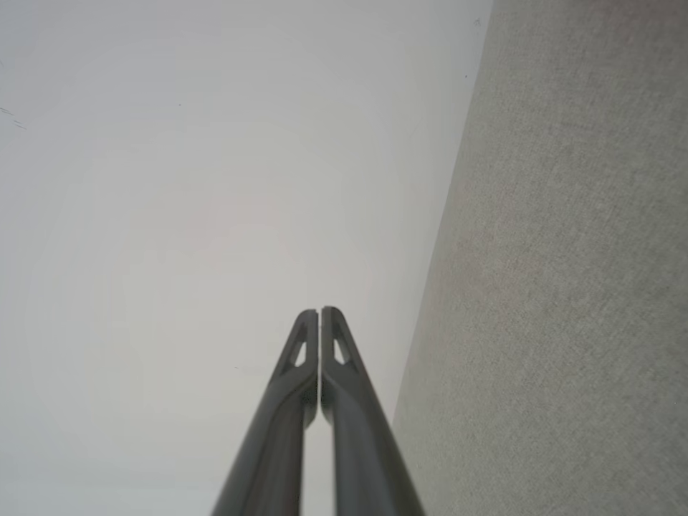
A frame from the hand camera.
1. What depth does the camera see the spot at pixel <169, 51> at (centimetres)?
Approximately 43.7 cm
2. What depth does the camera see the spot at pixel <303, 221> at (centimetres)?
Approximately 54.8 cm
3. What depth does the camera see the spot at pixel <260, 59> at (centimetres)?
Approximately 45.8 cm
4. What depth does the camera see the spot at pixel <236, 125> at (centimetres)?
Approximately 48.3 cm
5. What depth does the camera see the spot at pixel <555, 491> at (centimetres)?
Approximately 20.6 cm
